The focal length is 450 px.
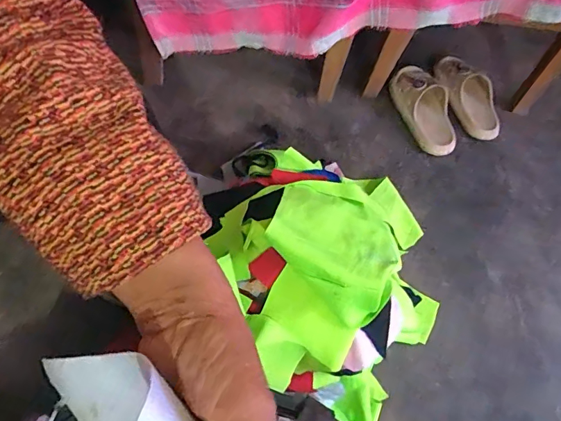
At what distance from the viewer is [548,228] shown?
86.0cm

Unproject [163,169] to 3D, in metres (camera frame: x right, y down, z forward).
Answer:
(-0.063, -0.022, 0.244)

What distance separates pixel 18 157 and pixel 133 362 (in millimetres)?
118

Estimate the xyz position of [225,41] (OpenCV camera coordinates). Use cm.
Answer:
(-9.4, -28.8, 77.0)

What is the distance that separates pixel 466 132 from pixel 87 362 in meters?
0.914

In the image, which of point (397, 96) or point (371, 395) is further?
point (397, 96)

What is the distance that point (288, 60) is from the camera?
3.153ft

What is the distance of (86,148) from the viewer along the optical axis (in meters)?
0.226

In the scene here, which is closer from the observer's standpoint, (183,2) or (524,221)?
(183,2)

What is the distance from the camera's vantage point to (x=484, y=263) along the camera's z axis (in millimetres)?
795

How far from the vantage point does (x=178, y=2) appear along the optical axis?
2.361 ft

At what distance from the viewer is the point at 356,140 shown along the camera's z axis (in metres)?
0.907

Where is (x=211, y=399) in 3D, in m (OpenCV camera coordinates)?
(-0.029, 0.079, 0.189)

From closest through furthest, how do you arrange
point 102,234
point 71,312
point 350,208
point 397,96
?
point 102,234
point 350,208
point 71,312
point 397,96

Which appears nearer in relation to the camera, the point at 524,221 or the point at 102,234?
the point at 102,234

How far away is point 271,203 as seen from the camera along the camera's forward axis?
602 mm

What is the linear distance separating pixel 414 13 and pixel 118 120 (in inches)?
22.30

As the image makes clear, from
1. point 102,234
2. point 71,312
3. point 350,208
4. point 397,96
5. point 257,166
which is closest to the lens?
point 102,234

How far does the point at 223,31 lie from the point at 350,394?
23.75 inches

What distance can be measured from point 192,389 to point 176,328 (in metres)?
0.032

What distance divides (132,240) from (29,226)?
0.055 m

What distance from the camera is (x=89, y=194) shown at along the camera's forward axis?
0.223m

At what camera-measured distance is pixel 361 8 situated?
66.7 cm
